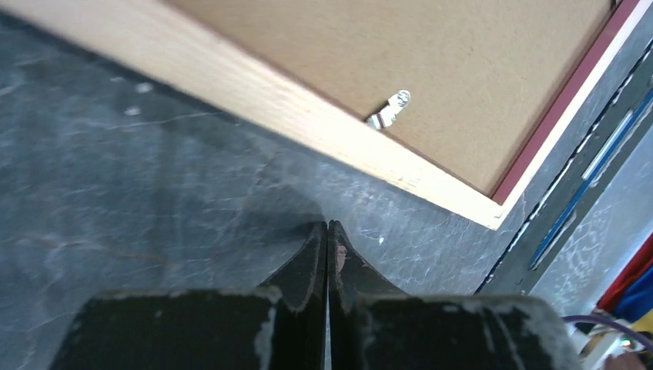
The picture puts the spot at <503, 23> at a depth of 14.1 cm.
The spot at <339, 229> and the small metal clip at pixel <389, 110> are 4.9 cm apart.
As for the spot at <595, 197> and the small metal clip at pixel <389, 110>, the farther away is the spot at <595, 197>.
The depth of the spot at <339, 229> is 12.9 cm.
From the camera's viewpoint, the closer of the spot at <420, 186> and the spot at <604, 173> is the spot at <420, 186>.
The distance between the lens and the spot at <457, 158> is 16.7 cm.
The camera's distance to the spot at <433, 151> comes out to 15.5 cm.
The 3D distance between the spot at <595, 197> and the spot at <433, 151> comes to 29.5 cm.
